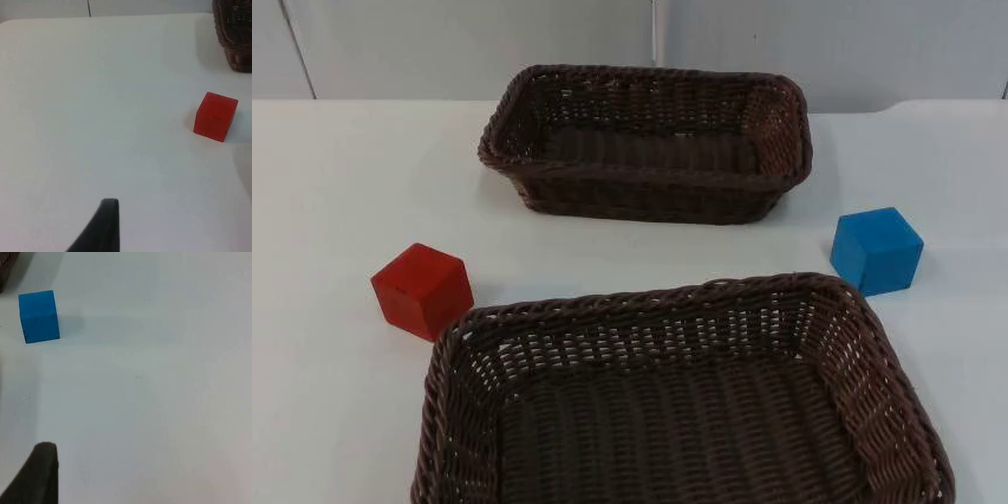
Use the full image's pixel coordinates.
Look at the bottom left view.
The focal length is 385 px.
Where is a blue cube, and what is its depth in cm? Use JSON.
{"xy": [40, 316], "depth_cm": 50.1}
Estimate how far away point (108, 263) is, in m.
0.646
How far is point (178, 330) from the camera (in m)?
0.534
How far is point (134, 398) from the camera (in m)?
0.466
